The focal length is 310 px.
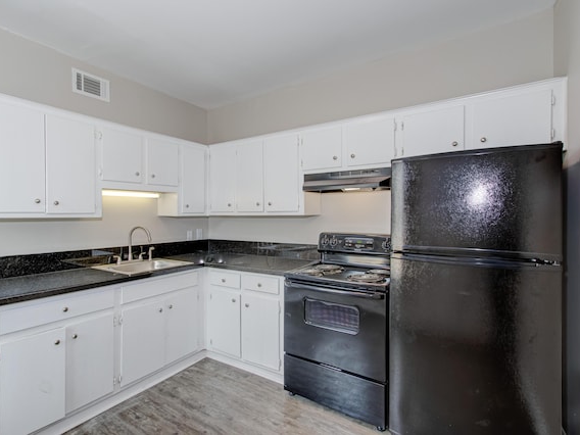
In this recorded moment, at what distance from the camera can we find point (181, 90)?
132 inches

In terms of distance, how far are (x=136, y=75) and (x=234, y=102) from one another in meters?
1.10

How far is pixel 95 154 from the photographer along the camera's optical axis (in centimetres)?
246

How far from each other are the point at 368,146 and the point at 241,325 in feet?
6.18

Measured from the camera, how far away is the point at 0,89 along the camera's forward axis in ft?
7.26

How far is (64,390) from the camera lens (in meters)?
1.95

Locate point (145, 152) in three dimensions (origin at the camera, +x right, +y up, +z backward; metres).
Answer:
(-1.33, 0.60, -2.84)

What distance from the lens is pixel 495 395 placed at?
1.64m

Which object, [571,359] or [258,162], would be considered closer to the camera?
[571,359]

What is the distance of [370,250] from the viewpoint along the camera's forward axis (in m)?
2.67

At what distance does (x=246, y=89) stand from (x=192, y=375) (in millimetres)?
2881

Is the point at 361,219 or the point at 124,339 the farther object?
the point at 361,219

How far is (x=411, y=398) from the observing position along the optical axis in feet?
6.11

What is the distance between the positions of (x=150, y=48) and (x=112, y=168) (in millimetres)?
1034

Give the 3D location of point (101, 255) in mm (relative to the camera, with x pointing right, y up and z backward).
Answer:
(-1719, -348, -2804)

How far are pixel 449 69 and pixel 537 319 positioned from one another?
1.93 metres

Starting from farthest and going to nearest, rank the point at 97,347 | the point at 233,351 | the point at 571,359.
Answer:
the point at 233,351
the point at 97,347
the point at 571,359

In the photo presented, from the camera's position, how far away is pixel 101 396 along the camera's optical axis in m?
2.17

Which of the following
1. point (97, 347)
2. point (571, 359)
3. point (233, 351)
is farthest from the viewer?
point (233, 351)

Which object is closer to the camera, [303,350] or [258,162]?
[303,350]

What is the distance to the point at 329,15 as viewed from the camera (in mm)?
2168

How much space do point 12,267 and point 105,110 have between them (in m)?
1.52

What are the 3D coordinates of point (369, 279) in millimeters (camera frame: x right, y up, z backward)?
(556, -435, -2205)
